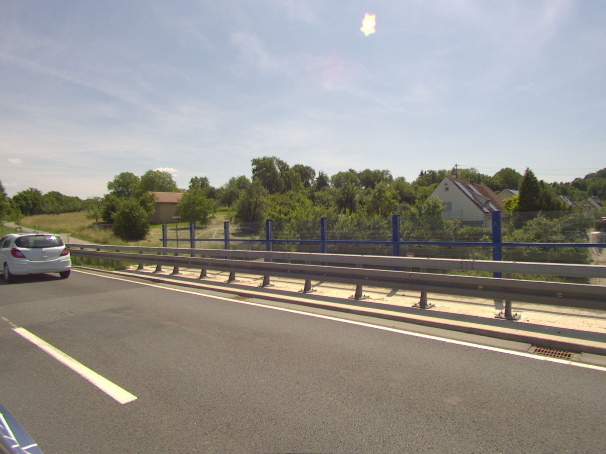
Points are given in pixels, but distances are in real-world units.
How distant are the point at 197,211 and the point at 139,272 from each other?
54304 millimetres

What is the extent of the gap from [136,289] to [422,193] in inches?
2882

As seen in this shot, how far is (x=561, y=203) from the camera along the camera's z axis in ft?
156

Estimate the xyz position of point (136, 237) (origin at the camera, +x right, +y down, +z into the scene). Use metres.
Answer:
(-21.46, 1.29, 48.63)

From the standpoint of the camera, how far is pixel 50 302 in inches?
347

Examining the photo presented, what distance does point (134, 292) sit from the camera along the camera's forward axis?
34.1 feet

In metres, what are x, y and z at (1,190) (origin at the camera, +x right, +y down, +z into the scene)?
(-54.52, -6.46, 67.61)

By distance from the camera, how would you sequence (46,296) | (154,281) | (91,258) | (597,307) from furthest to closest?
(154,281)
(91,258)
(46,296)
(597,307)

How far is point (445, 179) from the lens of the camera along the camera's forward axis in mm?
47308

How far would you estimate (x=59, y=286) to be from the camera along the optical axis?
11.6 m

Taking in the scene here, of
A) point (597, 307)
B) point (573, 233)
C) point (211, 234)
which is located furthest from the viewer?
point (211, 234)

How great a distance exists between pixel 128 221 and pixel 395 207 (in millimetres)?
33283

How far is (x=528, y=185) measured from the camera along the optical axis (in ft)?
163

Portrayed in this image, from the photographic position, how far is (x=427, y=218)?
36.5m

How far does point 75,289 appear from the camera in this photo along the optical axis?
1116cm

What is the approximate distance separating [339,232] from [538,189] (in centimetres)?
3344

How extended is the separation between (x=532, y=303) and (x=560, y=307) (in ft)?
1.06

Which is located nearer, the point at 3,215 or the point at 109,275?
the point at 109,275

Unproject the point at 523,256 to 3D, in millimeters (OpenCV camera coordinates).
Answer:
(21375, 2817, 36942)

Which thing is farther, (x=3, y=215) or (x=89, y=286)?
(x=3, y=215)

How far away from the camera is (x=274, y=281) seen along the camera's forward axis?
8585mm

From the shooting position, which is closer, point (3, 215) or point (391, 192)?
point (391, 192)

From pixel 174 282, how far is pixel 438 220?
30.6 m
